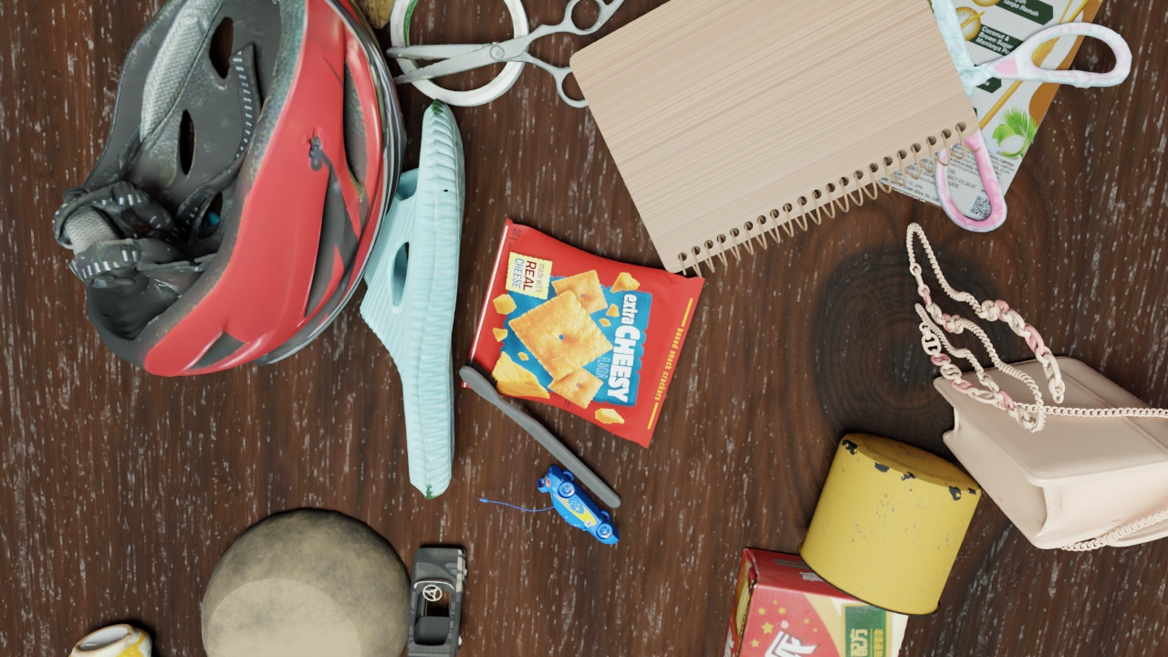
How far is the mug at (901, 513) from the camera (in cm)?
59.2
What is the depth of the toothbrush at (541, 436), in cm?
61.7
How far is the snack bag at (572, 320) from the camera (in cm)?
60.0
